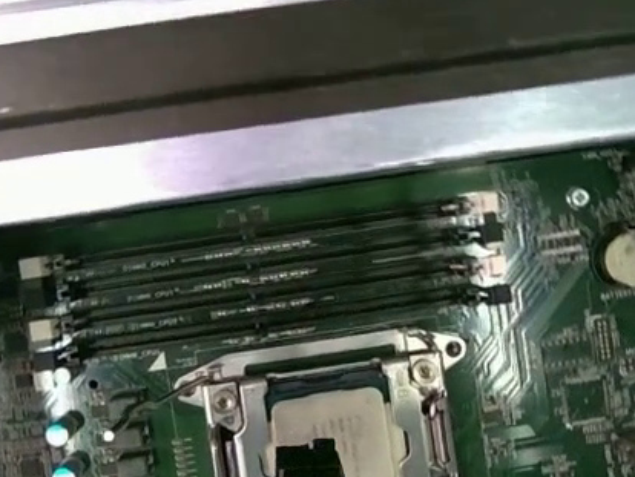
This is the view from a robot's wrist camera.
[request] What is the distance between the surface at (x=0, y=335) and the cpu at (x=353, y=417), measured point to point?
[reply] 4.9 inches.
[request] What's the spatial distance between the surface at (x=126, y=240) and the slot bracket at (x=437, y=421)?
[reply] 4.9 inches.
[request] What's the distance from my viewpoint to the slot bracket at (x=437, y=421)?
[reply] 8.4 inches.
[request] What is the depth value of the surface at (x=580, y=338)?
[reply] 8.8 inches.
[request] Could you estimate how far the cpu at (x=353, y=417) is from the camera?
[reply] 8.2 inches.
